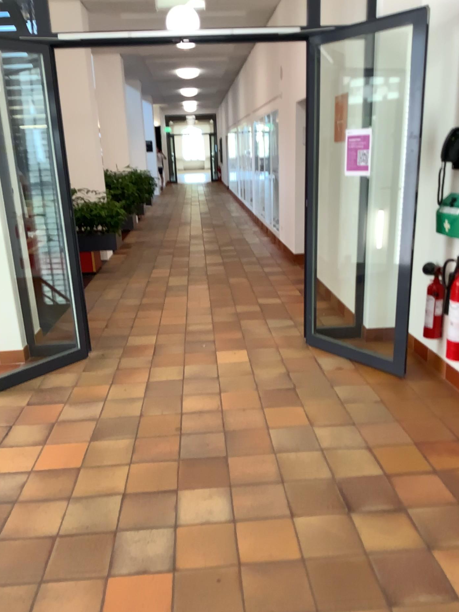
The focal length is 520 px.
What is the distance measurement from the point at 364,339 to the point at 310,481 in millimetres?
1994

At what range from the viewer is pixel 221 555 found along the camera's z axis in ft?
6.89

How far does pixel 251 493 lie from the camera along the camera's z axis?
97.4 inches

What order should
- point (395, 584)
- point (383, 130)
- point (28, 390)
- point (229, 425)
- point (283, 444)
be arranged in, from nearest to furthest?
point (395, 584), point (283, 444), point (229, 425), point (28, 390), point (383, 130)

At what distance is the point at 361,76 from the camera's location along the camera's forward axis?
3.99 meters

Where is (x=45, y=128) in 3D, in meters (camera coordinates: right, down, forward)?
(-1.30, -1.26, 3.63)

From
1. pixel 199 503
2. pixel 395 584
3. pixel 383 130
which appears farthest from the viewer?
pixel 383 130

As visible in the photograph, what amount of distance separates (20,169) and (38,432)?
2.17m

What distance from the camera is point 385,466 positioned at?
263 centimetres

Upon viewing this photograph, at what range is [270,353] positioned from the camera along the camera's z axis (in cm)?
416

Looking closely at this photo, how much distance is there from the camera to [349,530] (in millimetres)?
2204

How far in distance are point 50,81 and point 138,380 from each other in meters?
2.17

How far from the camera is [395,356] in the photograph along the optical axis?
366cm

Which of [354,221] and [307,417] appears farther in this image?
[354,221]

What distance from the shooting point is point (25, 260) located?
4.01 metres

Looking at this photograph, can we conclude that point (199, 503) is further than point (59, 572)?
Yes

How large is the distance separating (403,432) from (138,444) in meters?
1.51

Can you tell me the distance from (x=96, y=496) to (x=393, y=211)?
2.87 meters

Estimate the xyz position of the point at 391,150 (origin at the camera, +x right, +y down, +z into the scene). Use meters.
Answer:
(1.21, -1.16, 3.84)

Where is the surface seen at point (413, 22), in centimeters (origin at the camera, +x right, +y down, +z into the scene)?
(108, -167, 302)

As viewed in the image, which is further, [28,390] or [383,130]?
[383,130]

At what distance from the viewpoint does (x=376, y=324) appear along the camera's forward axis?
14.1ft

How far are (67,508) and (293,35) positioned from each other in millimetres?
3315
